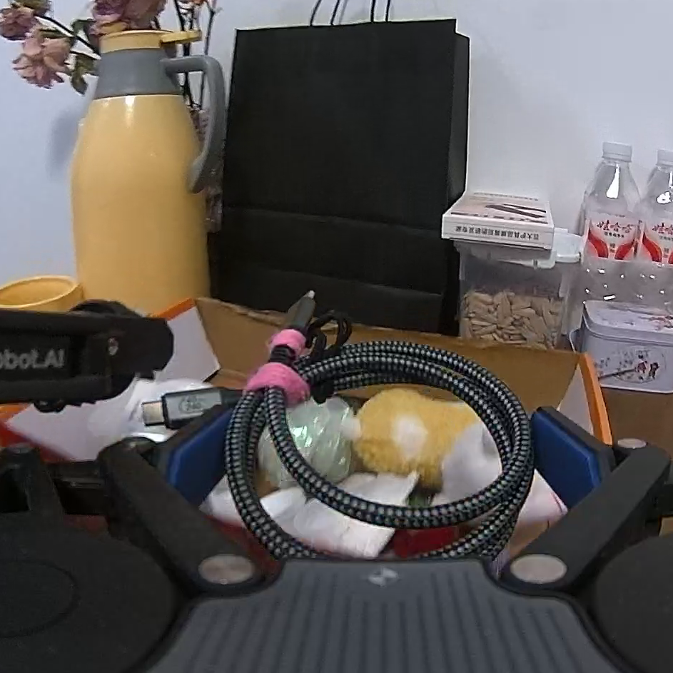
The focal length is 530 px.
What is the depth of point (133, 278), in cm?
44.9
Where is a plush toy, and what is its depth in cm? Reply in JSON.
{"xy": [402, 432], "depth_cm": 29.1}
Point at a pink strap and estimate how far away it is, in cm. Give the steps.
Position in the image: (275, 373)
Opposite edges: (253, 374), (309, 392)
Size in the image = √((309 - 253)² + (392 - 374)²) = 59 px
Physical size ≈ 1.6 cm
Depth = focal length · physical size / size in the image = 530 · 1.6 / 59 = 14.4 cm
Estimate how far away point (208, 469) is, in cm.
11.4
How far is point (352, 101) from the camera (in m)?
0.50
